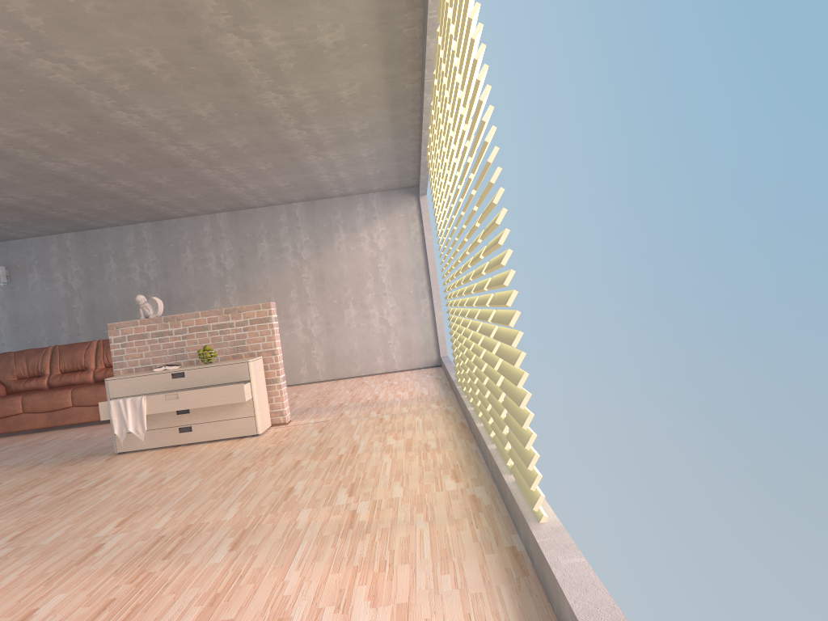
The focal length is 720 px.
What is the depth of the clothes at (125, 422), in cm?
547.5
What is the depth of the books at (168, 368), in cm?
584.6
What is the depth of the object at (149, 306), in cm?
621.8
